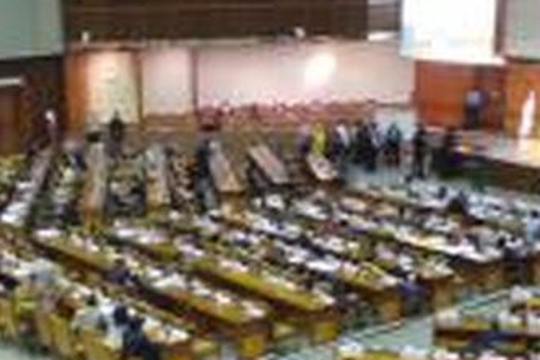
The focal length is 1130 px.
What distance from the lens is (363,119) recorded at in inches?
1356

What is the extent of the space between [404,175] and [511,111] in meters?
3.69

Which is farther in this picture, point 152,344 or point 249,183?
point 249,183

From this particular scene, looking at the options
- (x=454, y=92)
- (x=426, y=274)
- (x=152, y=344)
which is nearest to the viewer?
(x=152, y=344)

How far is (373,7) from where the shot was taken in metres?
34.3

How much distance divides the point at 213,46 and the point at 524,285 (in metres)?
18.1

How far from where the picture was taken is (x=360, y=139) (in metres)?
31.1

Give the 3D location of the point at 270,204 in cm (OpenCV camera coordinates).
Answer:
(1, 52, 2427)

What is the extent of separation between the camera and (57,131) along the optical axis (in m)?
34.2

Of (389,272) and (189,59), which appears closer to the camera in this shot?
(389,272)

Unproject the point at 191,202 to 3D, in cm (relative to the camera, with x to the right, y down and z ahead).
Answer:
(-177, 51, 2530)

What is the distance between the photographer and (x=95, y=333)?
1526cm

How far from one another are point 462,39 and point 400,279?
15598 mm

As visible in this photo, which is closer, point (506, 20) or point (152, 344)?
point (152, 344)

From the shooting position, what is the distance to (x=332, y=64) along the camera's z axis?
36.5 metres

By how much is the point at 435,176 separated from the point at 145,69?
34.7 feet

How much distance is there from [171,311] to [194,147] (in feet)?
52.0

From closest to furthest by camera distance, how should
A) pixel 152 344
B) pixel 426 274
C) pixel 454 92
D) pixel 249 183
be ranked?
pixel 152 344, pixel 426 274, pixel 249 183, pixel 454 92

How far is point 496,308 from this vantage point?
1852cm

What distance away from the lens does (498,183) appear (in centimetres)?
2843

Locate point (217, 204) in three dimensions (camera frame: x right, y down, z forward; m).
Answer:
(-1.23, 0.57, 26.22)

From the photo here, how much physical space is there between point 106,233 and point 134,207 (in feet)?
11.1

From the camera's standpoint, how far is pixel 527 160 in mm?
27929
